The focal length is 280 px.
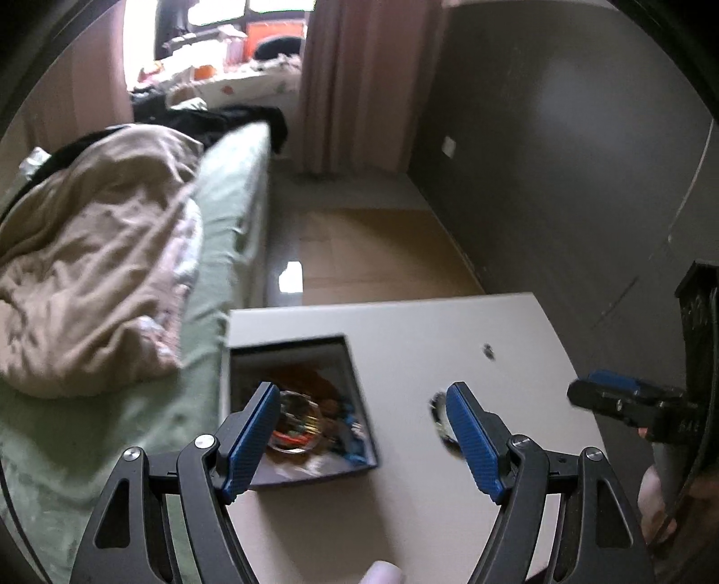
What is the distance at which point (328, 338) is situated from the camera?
0.232 meters

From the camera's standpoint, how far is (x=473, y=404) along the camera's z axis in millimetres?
96

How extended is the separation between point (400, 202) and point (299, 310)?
123.7 cm

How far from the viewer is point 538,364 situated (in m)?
0.306

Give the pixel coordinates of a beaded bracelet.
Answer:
(443,425)

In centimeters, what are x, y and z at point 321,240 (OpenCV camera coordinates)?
(-16.5, -29.8, 110.8)

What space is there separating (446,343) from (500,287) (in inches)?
29.35

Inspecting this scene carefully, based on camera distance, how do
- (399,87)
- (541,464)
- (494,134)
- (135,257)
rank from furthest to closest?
1. (399,87)
2. (494,134)
3. (135,257)
4. (541,464)

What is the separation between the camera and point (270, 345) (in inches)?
8.83

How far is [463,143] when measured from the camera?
0.988 m

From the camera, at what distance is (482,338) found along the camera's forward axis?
32.4 cm

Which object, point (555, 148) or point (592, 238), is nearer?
point (592, 238)

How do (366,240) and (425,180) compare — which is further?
(425,180)

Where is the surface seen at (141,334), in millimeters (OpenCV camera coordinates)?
(-236, 23, 228)

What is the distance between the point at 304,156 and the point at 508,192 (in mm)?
1063

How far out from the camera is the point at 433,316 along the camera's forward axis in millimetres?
338

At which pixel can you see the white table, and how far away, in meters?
[405,517], 0.192 meters

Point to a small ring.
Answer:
(488,351)

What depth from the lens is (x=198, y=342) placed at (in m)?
0.284

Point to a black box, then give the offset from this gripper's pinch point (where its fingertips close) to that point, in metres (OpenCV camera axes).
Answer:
(360, 404), offset (-0.001, 0.037, 0.077)

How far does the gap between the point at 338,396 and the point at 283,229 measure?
104.1 cm
